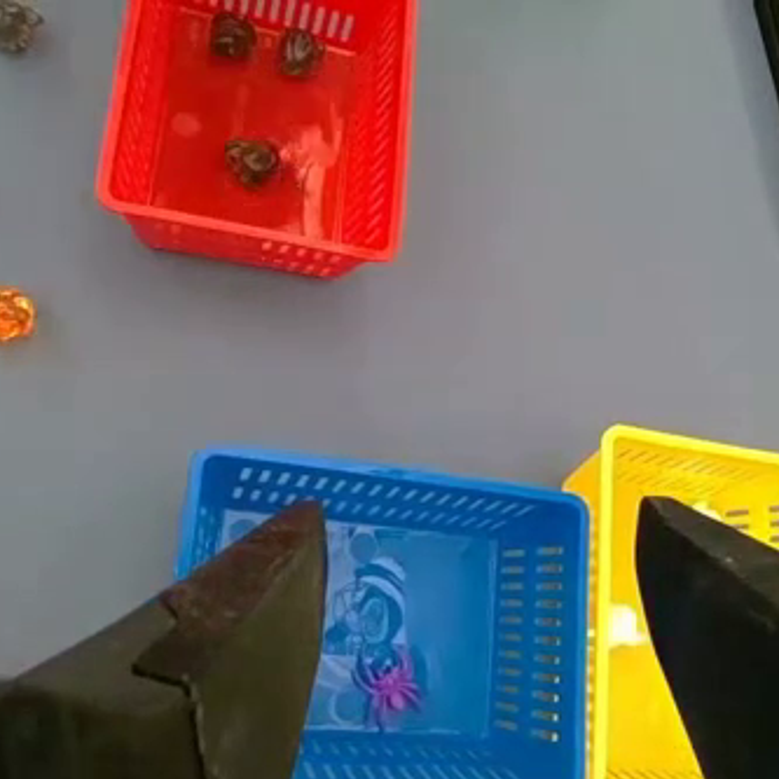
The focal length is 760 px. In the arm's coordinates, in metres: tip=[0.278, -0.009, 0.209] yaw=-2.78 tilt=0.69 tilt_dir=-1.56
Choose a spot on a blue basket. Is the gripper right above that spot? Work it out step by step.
Blue basket: pixel (375, 632)
Where the gripper would land: (284, 607)
Error right in the picture ≈ 0.038 m
Error up in the picture ≈ -0.010 m
Picture right, in the arm's axes = (cos(yaw), sin(yaw)) = (cos(-2.78), sin(-2.78)) = (-0.935, -0.354)
Picture up, in the arm's axes = (-sin(yaw), cos(yaw)) = (0.354, -0.935)
Move = error right × picture right + error up × picture up = 0.038 × (-0.935, -0.354) + (-0.010) × (0.354, -0.935) = (-0.039, -0.004) m
New position = tip + move = (0.278, -0.009) + (-0.039, -0.004) = (0.239, -0.013) m
Distance to move = √((-0.039)² + (-0.004)²) = 0.039 m
Lined up (within 0.02 m)? 0.039 ≥ 0.02, so no
